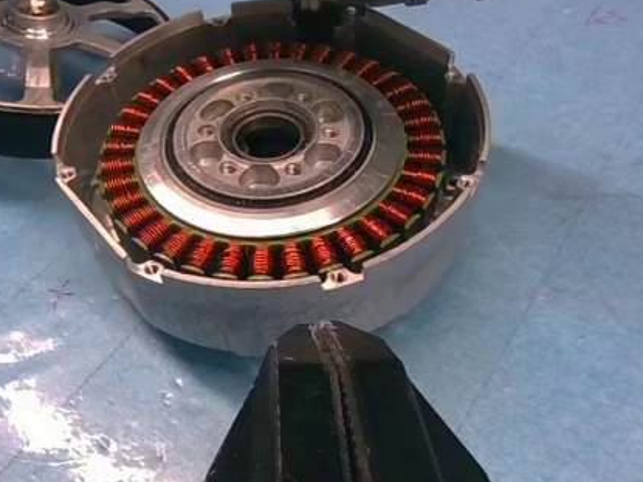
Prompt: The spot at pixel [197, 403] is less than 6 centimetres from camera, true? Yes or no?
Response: No.

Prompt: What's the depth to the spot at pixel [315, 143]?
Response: 14.1 centimetres.

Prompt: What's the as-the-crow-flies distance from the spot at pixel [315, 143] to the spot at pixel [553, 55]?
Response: 11.0 centimetres.

